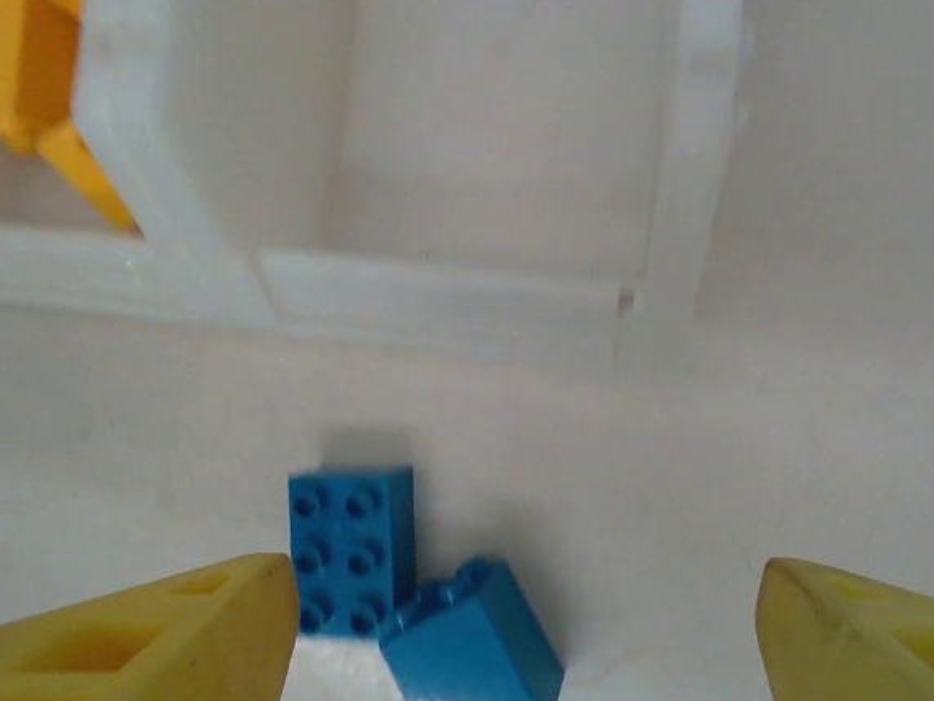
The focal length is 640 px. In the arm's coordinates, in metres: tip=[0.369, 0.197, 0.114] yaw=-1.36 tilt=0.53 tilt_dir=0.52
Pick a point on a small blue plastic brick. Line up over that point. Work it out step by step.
Small blue plastic brick: pixel (477, 669)
Going straight down, the gripper lands at: (584, 486)
Offset right in the image ≈ -0.025 m
Offset up in the image ≈ -0.043 m
Image right, in the arm's axes = (cos(yaw), sin(yaw)) = (cos(-1.36), sin(-1.36)) = (0.209, -0.978)
Image up, in the arm's axes = (-sin(yaw), cos(yaw)) = (0.978, 0.209)
Move = offset right × image right + offset up × image up = -0.025 × (0.209, -0.978) + (-0.043) × (0.978, 0.209) = (-0.047, 0.015) m
Target = tip + move = (0.369, 0.197) + (-0.047, 0.015) = (0.322, 0.212) m
Distance to move = √((-0.047)² + 0.015²) = 0.049 m
Lined up before the move (within 0.02 m)? 0.049 ≥ 0.02, so no
